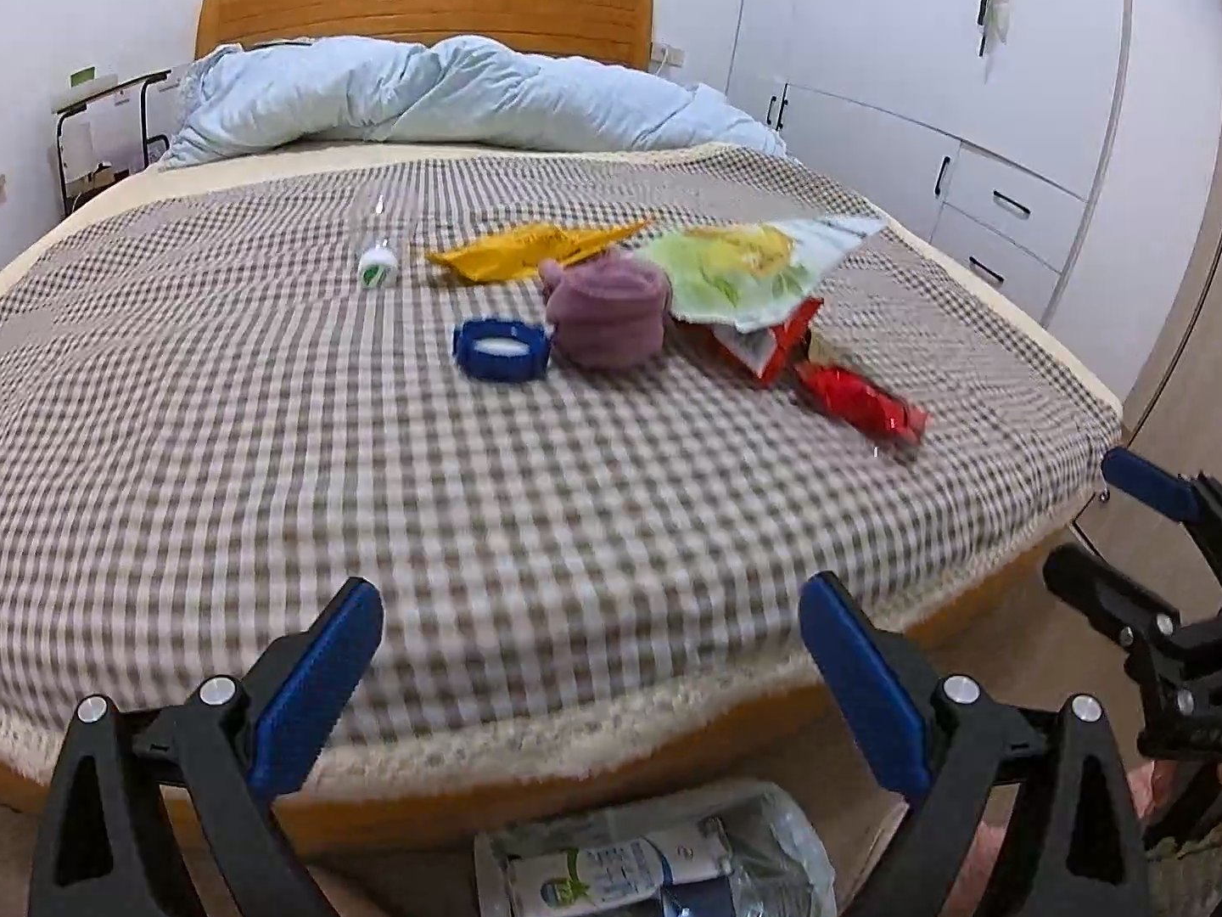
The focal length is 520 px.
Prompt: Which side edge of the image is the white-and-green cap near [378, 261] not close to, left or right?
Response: right

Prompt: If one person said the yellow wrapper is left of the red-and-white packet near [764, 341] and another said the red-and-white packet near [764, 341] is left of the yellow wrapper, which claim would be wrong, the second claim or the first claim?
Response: the second claim

